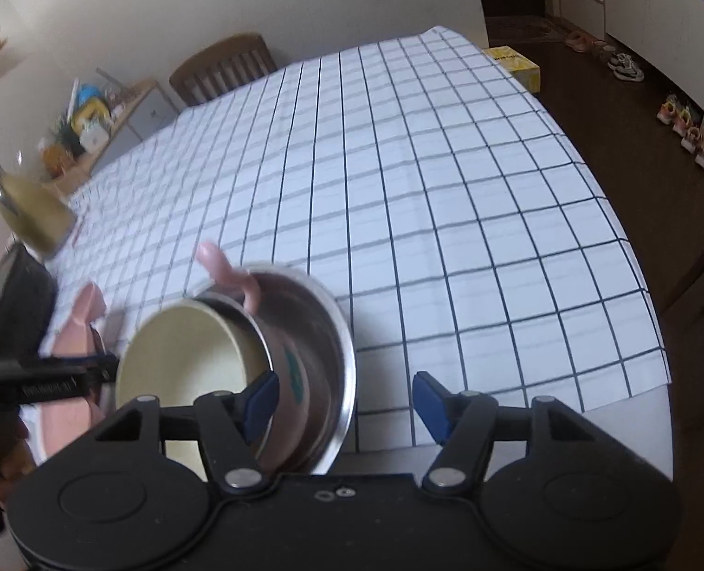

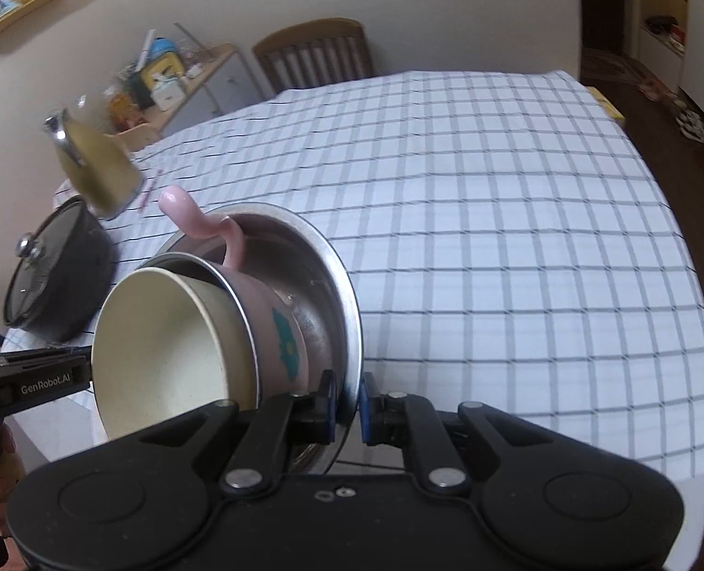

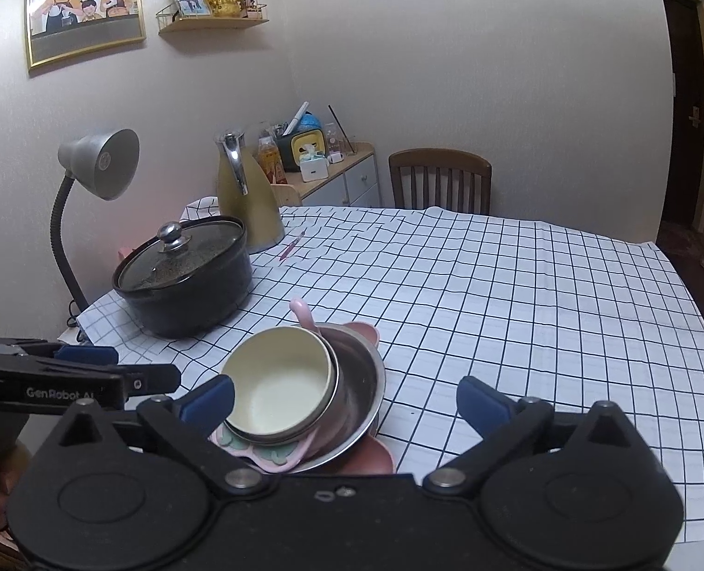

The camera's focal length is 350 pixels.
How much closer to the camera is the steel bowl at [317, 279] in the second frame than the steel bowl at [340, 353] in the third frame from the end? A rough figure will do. 32 millimeters
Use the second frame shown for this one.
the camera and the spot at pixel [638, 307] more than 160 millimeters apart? yes
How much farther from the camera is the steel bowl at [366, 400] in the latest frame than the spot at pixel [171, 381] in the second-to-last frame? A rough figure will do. 128 millimeters
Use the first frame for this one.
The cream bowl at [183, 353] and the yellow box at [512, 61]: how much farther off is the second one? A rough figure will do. 760 millimeters
